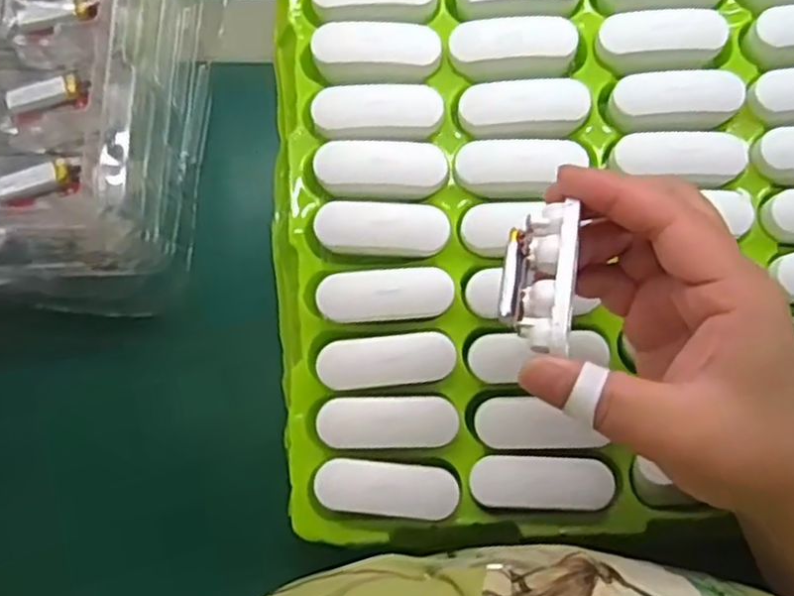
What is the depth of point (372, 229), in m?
0.361
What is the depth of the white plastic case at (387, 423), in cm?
35.7
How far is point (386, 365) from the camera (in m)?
0.353
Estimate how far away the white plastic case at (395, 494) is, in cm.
35.1
